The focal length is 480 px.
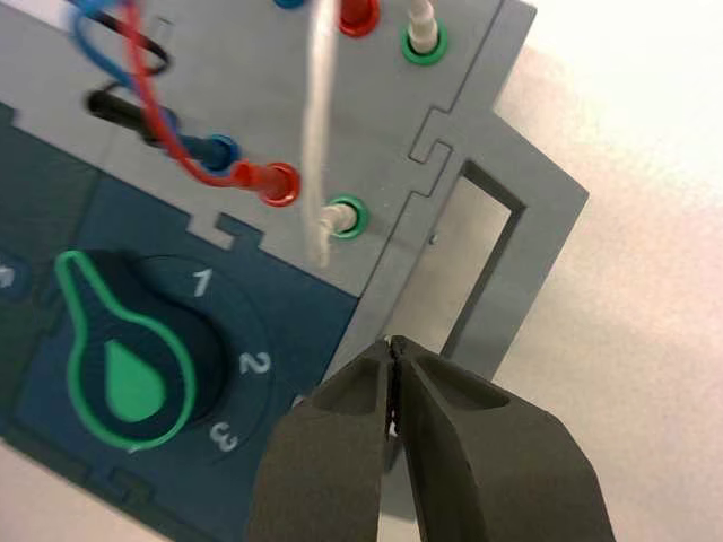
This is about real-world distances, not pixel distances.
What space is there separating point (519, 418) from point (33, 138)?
18.0 centimetres

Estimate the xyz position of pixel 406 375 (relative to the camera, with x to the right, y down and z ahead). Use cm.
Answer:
(1.1, 2.6, 11.8)

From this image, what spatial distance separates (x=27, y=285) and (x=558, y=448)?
18.0cm

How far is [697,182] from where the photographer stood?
21.5 cm

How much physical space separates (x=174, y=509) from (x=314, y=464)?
125 millimetres

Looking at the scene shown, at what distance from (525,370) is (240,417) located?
0.463ft

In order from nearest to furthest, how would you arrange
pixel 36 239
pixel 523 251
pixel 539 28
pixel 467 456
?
pixel 467 456, pixel 523 251, pixel 36 239, pixel 539 28

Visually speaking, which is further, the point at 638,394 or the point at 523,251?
the point at 638,394

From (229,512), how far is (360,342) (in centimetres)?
7.6

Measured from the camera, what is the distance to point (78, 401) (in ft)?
0.48

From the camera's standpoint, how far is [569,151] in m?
0.22

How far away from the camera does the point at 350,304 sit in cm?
15.3

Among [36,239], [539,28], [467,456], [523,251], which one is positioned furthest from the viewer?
[539,28]

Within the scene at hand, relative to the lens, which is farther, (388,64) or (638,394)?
(638,394)

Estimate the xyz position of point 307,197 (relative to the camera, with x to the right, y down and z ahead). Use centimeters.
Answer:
(-1.6, -2.2, 14.6)

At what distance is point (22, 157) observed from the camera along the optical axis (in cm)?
16.8

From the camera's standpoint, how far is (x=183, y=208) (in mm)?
159

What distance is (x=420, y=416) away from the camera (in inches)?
4.14

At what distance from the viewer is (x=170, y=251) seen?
0.16 m

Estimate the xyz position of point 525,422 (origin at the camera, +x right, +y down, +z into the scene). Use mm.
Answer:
(28, 26, 83)

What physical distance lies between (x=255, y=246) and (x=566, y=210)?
9.7 centimetres

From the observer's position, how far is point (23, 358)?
17.3 cm

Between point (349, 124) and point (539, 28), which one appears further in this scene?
point (539, 28)
